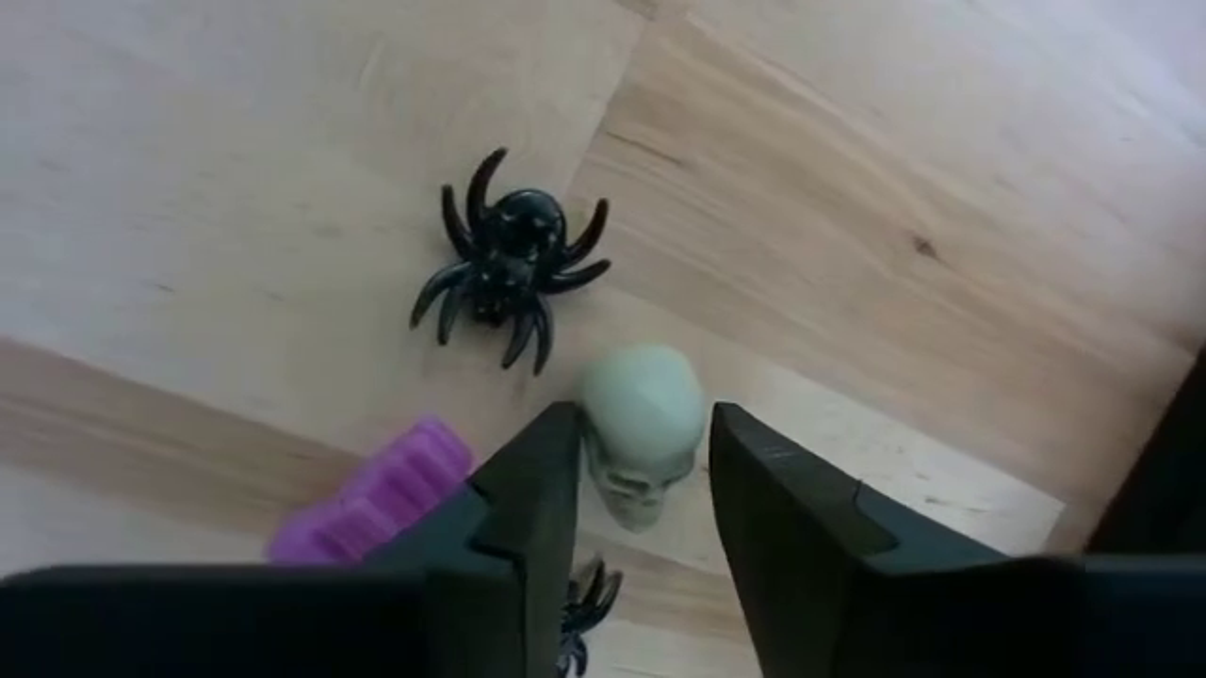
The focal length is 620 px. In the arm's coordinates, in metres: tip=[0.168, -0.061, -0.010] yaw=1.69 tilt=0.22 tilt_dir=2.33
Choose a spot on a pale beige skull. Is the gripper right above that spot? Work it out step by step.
Pale beige skull: pixel (639, 432)
Where the gripper would land: (655, 440)
Offset right in the picture ≈ -0.004 m
Offset up in the picture ≈ 0.005 m
Picture right, in the arm's axes = (cos(yaw), sin(yaw)) = (cos(1.69), sin(1.69)) = (-0.119, 0.993)
Picture up, in the arm's axes = (-sin(yaw), cos(yaw)) = (-0.993, -0.119)
Move = offset right * picture right + offset up * picture up = -0.004 * (-0.119, 0.993) + 0.005 * (-0.993, -0.119) = (-0.004, -0.005) m
Goal = tip + move = (0.168, -0.061) + (-0.004, -0.005) = (0.164, -0.066) m
Length of the move = sqrt((-0.004)^2 + (-0.005)^2) = 0.006 m
Lined up (within 0.02 m)? 0.006 < 0.02, so yes
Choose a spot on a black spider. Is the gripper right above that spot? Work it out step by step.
Black spider: pixel (511, 255)
Where the gripper would land: (655, 440)
Offset right in the picture ≈ -0.024 m
Offset up in the picture ≈ 0.033 m
Picture right, in the arm's axes = (cos(yaw), sin(yaw)) = (cos(1.69), sin(1.69)) = (-0.119, 0.993)
Picture up, in the arm's axes = (-sin(yaw), cos(yaw)) = (-0.993, -0.119)
Move = offset right * picture right + offset up * picture up = -0.024 * (-0.119, 0.993) + 0.033 * (-0.993, -0.119) = (-0.030, -0.028) m
Goal = tip + move = (0.168, -0.061) + (-0.030, -0.028) = (0.138, -0.089) m
Length of the move = sqrt((-0.030)^2 + (-0.028)^2) = 0.041 m
Lined up (within 0.02 m)? 0.041 >= 0.02, so no
